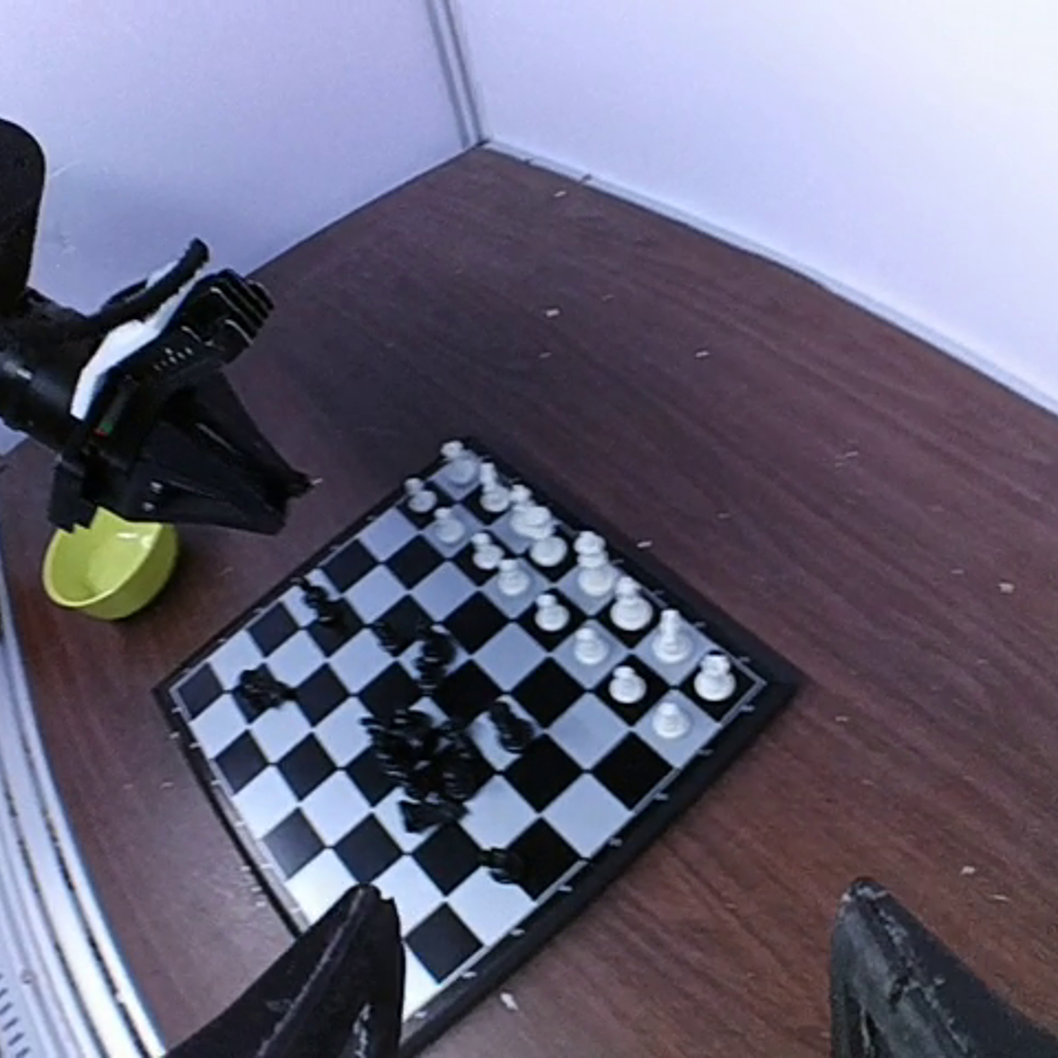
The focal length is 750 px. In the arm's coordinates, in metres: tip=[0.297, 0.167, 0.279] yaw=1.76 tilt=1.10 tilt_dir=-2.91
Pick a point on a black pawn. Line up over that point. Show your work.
Black pawn: pixel (508, 869)
Going straight down, the gripper lands at: (663, 1003)
Error right in the picture ~ -0.071 m
Error up in the picture ~ 0.065 m
Picture right, in the arm's axes = (cos(yaw), sin(yaw)) = (cos(1.76), sin(1.76)) = (-0.188, 0.982)
Picture up, in the arm's axes = (-sin(yaw), cos(yaw)) = (-0.982, -0.188)
Move = error right * picture right + error up * picture up = -0.071 * (-0.188, 0.982) + 0.065 * (-0.982, -0.188) = (-0.050, -0.082) m
Target = tip + move = (0.297, 0.167) + (-0.050, -0.082) = (0.247, 0.085) m
Distance to move = sqrt((-0.050)**2 + (-0.082)**2) = 0.096 m
Already lined up (within 0.02 m)? 0.096 >= 0.02, so no
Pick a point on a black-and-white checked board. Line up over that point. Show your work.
Black-and-white checked board: pixel (292, 772)
Going straight down, the gripper lands at: (663, 1003)
Error right in the picture ~ -0.199 m
Error up in the picture ~ 0.115 m
Picture right, in the arm's axes = (cos(yaw), sin(yaw)) = (cos(1.76), sin(1.76)) = (-0.188, 0.982)
Picture up, in the arm's axes = (-sin(yaw), cos(yaw)) = (-0.982, -0.188)
Move = error right * picture right + error up * picture up = -0.199 * (-0.188, 0.982) + 0.115 * (-0.982, -0.188) = (-0.076, -0.217) m
Target = tip + move = (0.297, 0.167) + (-0.076, -0.217) = (0.221, -0.050) m
Distance to move = sqrt((-0.076)**2 + (-0.217)**2) = 0.230 m
Already lined up (within 0.02 m)? 0.230 >= 0.02, so no
